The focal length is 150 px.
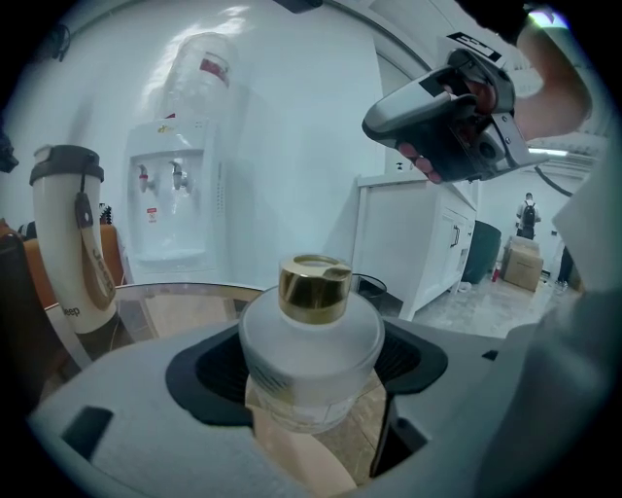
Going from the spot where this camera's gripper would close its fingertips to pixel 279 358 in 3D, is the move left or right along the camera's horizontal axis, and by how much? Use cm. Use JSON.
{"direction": "left", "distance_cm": 2.4}

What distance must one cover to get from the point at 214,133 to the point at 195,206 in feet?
0.696

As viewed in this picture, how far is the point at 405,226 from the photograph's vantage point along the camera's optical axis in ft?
1.991

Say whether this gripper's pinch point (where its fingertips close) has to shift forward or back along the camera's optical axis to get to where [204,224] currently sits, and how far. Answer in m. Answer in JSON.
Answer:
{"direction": "forward", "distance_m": 0.244}

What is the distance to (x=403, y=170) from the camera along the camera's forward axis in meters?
0.884

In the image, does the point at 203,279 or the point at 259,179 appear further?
the point at 259,179

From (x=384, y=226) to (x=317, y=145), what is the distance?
0.566m

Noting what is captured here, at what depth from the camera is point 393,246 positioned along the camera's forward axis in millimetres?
681

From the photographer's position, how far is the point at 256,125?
566 mm

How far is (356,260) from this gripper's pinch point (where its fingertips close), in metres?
0.887

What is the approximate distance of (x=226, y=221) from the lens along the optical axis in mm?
629

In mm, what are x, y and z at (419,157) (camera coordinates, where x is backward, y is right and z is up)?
(-104, 101, 83)

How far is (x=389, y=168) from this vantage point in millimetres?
919

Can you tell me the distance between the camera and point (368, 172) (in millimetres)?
856

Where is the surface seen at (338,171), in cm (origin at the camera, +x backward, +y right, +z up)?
(-78.2, 16.4, 43.3)

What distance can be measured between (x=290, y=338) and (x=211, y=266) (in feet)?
1.368

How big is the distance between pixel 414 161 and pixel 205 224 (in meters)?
0.461

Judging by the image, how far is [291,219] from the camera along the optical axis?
750 millimetres

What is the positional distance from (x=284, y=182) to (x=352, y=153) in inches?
18.36

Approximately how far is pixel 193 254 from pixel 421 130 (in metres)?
0.508

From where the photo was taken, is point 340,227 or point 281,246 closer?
point 281,246

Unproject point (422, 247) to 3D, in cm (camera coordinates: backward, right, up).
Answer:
(-53.4, 47.6, -0.4)

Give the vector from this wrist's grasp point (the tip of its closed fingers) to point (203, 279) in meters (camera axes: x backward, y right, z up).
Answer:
(-0.267, -0.328, -0.046)

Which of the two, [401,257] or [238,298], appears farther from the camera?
[401,257]

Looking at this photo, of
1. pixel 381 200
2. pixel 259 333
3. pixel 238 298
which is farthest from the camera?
pixel 381 200

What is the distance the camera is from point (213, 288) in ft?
0.697

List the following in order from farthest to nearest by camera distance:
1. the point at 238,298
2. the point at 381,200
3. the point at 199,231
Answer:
the point at 381,200 > the point at 199,231 > the point at 238,298
